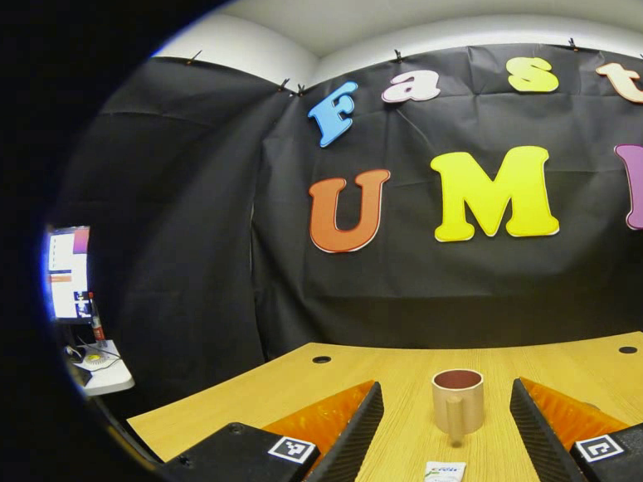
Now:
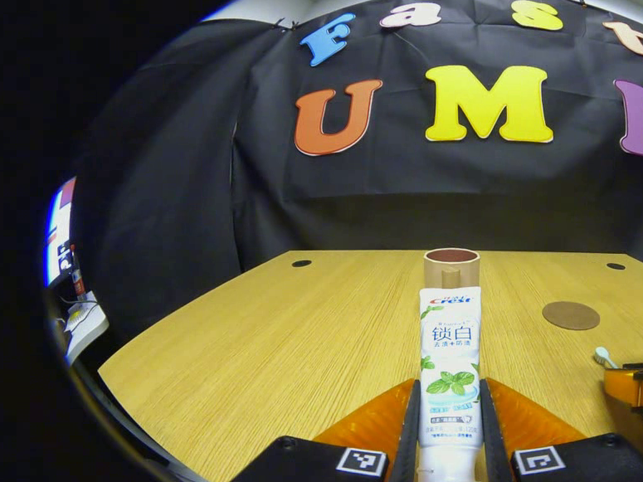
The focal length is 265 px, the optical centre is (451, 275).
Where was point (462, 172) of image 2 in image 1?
[473, 274]
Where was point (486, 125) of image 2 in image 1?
[493, 221]
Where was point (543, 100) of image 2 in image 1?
[547, 186]
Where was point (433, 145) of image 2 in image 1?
[443, 246]
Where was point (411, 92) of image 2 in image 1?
[418, 185]
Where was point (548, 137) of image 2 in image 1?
[554, 228]
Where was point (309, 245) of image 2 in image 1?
[330, 341]
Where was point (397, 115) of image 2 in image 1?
[406, 212]
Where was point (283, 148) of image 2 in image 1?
[300, 239]
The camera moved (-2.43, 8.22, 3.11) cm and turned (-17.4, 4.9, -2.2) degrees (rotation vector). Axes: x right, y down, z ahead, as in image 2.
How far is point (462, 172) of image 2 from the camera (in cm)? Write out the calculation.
Match in image 1: (473, 274)
Lens distortion: too large to triangulate
Depth by eye: about 61.1 cm
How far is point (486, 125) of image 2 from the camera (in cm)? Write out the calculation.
Match in image 1: (493, 221)
Lens distortion: too large to triangulate
Depth by eye: about 56.3 cm
